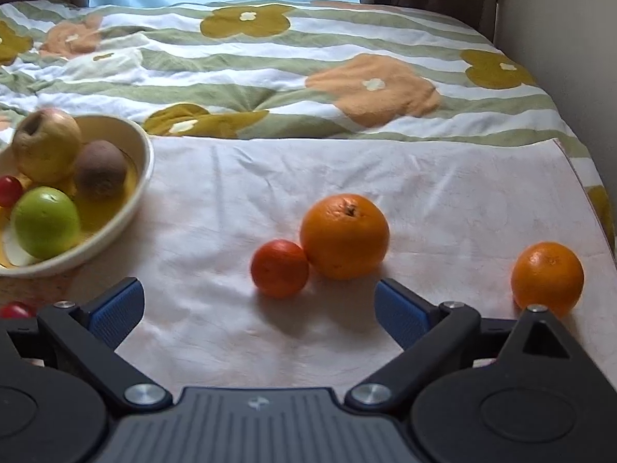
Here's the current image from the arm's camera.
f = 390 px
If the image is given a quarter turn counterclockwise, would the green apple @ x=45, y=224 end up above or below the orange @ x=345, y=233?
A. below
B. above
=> A. below
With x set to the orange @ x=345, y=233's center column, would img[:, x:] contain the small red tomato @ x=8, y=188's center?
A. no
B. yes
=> A. no
